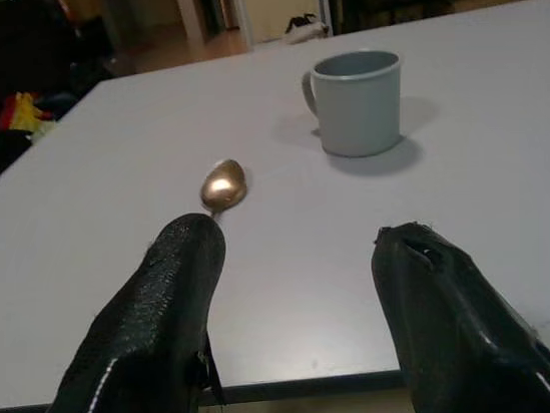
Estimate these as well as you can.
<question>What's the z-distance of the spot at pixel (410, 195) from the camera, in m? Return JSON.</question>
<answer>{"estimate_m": 0.30}</answer>
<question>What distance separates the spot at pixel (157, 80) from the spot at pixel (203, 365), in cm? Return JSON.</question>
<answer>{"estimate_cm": 67}</answer>
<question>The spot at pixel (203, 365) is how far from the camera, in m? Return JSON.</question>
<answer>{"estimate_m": 0.08}</answer>
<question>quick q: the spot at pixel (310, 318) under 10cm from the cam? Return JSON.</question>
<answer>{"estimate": false}</answer>
